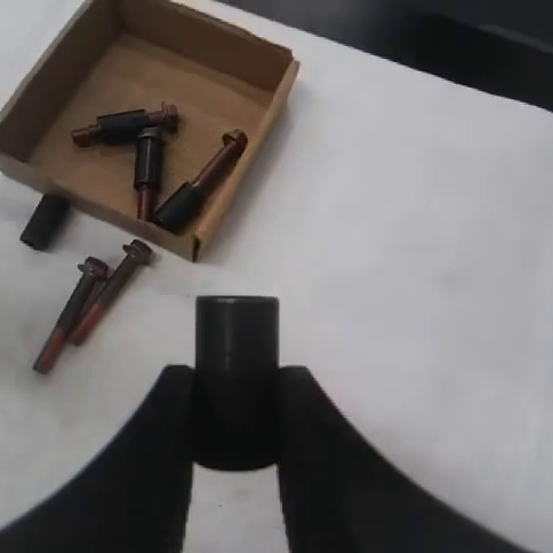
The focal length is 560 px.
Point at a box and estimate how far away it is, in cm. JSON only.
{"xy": [127, 54], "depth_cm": 43.1}
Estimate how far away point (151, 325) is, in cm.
35.3
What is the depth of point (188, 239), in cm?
33.8
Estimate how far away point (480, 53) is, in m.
0.455
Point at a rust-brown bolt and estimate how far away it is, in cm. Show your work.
Position in the image: (112, 129)
Edge pixels: (71, 137), (177, 116)
Apparent size = sqrt((177 - 71)**2 + (137 - 116)**2) = 108 px
True size ~ 7.4 cm
Distance = focal length * true size / apparent size = 560 * 7.4 / 108 = 38.4 cm
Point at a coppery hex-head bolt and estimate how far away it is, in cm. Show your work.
Position in the image: (137, 250)
Edge pixels: (70, 335), (145, 244)
Apparent size = sqrt((145 - 70)**2 + (335 - 244)**2) = 118 px
True size ~ 7.2 cm
Distance = focal length * true size / apparent size = 560 * 7.2 / 118 = 34.2 cm
